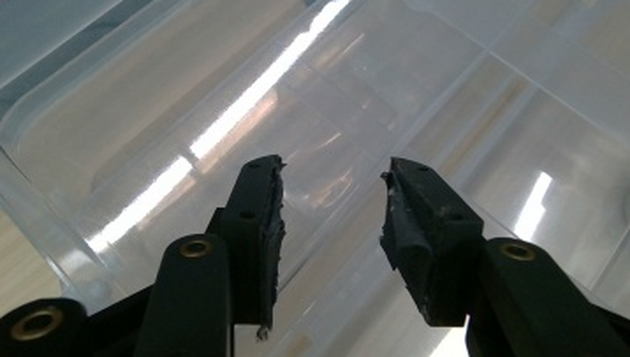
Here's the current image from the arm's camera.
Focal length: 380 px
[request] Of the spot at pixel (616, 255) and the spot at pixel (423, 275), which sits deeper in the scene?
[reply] That would be the spot at pixel (616, 255).
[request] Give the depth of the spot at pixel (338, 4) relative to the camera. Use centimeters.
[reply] I'd estimate 32.5cm.
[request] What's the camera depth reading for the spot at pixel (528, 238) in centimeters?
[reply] Around 26.9cm.
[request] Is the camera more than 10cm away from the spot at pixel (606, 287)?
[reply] yep
